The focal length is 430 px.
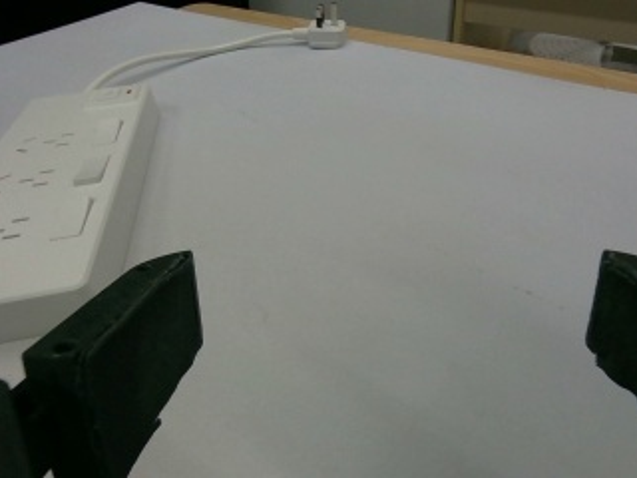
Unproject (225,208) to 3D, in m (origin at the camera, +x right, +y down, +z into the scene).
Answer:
(-0.053, -0.018, 0.255)

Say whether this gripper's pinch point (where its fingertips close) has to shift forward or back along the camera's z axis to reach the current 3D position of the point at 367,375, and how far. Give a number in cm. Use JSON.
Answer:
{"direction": "forward", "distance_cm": 5.4}

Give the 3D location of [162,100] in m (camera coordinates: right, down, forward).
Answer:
(-0.130, -0.117, 0.375)

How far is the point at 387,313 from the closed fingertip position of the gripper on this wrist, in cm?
7.9

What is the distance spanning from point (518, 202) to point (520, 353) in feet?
0.327

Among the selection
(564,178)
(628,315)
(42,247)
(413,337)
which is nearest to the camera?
(628,315)

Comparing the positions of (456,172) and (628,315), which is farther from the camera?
(456,172)

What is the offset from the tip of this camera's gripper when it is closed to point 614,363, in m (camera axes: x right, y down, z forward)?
(0.040, 0.018, -0.030)

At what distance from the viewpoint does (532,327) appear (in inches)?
6.73

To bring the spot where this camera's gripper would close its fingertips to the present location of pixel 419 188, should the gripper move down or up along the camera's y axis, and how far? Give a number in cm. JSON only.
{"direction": "up", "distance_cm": 3.6}

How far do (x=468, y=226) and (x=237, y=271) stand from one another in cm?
12.0

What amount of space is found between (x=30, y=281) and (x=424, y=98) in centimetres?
28.0

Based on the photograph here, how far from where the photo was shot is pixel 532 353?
0.162 meters

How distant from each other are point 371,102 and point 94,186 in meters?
0.202

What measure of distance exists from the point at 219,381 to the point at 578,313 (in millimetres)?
149

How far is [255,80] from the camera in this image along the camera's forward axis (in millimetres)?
389

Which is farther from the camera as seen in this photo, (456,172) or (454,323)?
(456,172)

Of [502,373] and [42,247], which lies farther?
[42,247]

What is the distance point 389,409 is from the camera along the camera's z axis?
154 millimetres

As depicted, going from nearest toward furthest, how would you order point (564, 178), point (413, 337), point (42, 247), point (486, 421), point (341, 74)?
1. point (486, 421)
2. point (413, 337)
3. point (42, 247)
4. point (564, 178)
5. point (341, 74)

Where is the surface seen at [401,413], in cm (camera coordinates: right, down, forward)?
(3.0, 6.2, 15.2)

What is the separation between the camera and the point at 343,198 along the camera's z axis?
0.250 m

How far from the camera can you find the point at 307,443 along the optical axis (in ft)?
0.490

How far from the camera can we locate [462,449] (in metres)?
0.140

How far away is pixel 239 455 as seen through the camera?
15.0 cm

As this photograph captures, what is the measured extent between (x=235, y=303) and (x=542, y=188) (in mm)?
179

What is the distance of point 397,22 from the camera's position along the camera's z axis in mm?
1430
